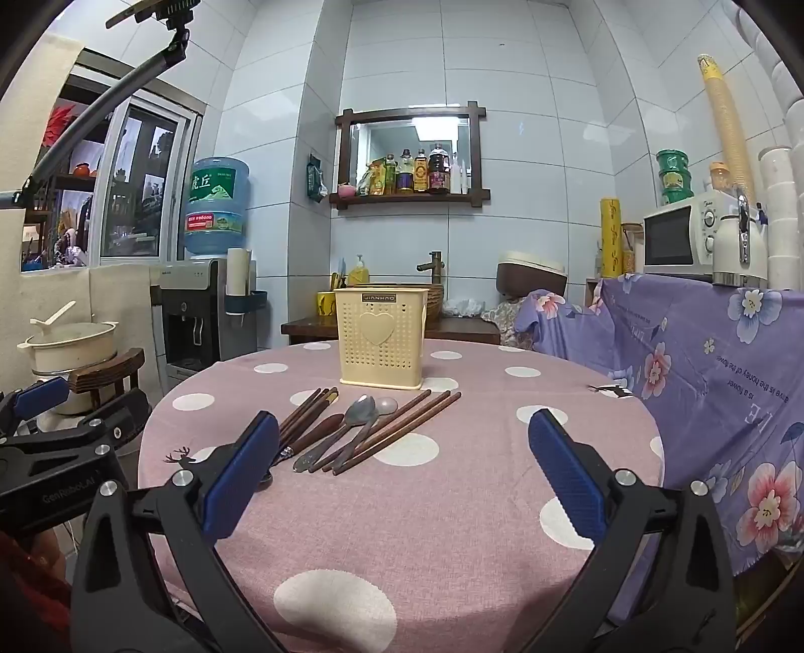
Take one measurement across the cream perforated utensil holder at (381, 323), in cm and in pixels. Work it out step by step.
Actual span ≈ 13.4 cm
Edges: (338, 338), (423, 338)
Span in the image = 423 − 338 = 85 px
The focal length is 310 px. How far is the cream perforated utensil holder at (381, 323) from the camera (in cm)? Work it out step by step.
Distance from the camera = focal length × actual span ÷ span in the image = 310 × 13.4 ÷ 85 = 48.9 cm
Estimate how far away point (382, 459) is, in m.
0.280
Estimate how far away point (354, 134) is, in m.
1.413
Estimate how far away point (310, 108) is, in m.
1.122
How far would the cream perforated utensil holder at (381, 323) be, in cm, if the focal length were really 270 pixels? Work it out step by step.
Distance from the camera = focal length × actual span ÷ span in the image = 270 × 13.4 ÷ 85 = 42.6 cm
